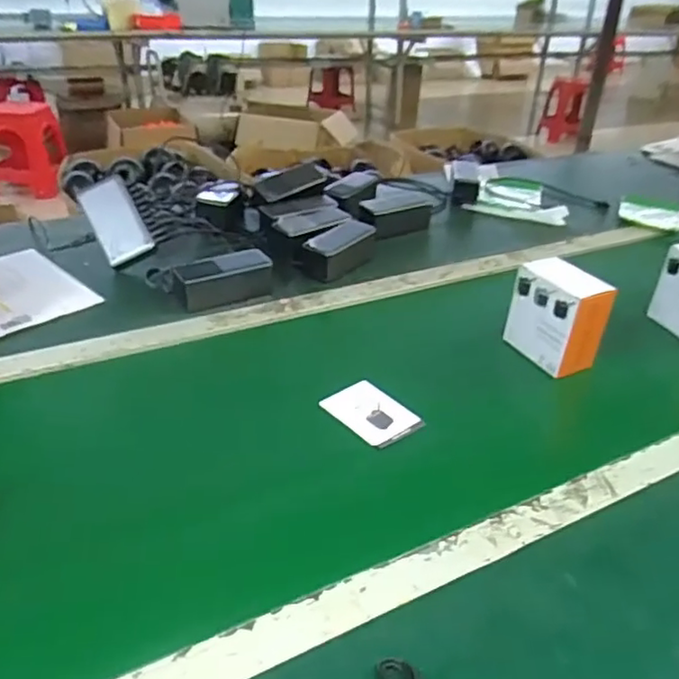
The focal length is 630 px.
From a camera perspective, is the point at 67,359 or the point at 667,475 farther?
the point at 67,359

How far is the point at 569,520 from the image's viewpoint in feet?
1.827

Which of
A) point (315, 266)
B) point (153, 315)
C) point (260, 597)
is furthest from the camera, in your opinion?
point (315, 266)

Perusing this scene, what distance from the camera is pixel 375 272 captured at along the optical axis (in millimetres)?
1034

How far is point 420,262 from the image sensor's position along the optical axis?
108.5 centimetres

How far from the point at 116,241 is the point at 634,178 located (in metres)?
1.220

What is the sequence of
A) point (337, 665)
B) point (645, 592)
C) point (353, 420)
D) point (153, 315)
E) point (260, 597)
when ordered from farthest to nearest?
point (153, 315)
point (353, 420)
point (260, 597)
point (645, 592)
point (337, 665)

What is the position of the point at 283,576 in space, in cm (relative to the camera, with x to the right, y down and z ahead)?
(-5.3, 22.2, 58.5)

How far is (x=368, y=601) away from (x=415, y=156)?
6.350ft

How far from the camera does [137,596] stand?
1.822 feet

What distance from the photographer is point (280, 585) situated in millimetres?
582

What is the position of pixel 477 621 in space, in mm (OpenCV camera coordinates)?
(105, 214, 476)

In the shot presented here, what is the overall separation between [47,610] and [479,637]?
353 mm

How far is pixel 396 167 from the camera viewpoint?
222.0cm

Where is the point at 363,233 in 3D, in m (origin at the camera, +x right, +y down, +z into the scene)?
(0.036, -0.160, 0.950)

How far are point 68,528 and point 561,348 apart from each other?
555mm

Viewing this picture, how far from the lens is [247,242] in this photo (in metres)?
0.975

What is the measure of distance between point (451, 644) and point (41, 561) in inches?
13.71

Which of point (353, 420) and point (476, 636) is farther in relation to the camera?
point (353, 420)

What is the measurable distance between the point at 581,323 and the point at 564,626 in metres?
0.350

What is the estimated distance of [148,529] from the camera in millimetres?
587

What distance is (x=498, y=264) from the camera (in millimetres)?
993
